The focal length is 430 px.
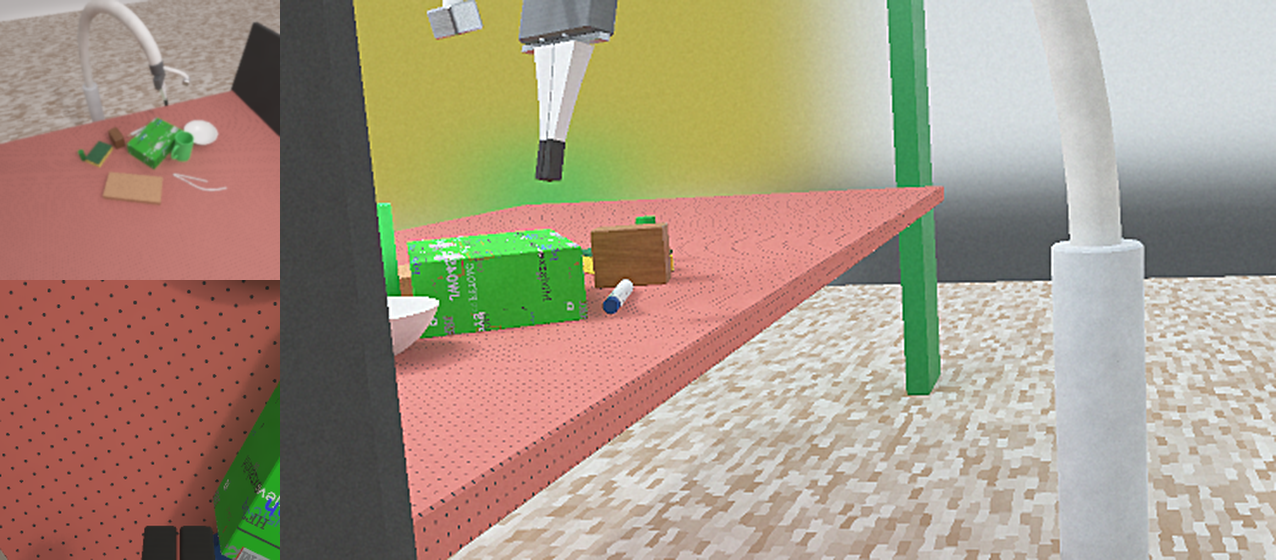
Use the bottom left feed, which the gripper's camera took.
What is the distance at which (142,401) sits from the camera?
0.824ft

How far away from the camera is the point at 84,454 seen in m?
0.263

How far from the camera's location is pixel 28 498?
0.898 ft

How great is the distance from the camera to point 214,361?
24.1 centimetres

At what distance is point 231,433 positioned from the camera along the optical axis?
0.250 m
